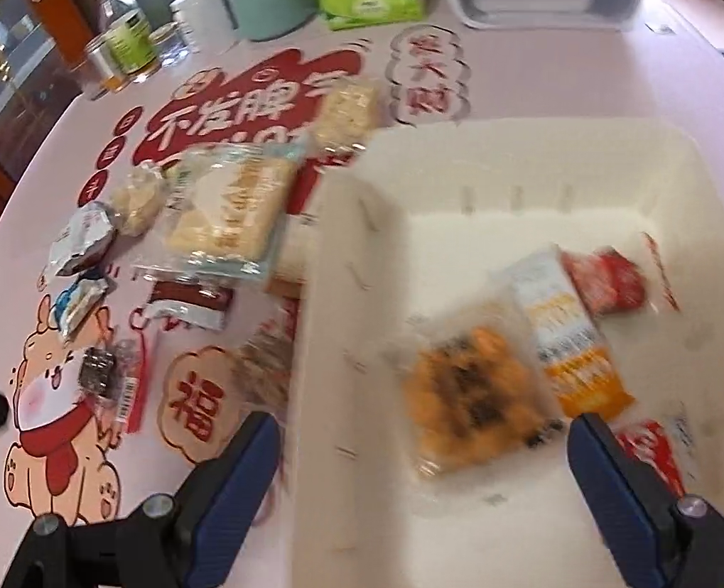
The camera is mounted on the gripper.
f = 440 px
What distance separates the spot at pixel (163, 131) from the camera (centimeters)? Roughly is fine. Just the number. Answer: 51
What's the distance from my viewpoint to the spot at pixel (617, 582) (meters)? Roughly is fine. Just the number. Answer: 0.18
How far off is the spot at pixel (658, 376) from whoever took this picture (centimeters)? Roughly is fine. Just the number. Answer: 23
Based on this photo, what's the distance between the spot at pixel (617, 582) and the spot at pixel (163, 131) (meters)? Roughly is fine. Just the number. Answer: 0.65
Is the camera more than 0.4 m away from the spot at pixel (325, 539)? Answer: No.
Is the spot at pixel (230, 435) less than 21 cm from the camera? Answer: No.
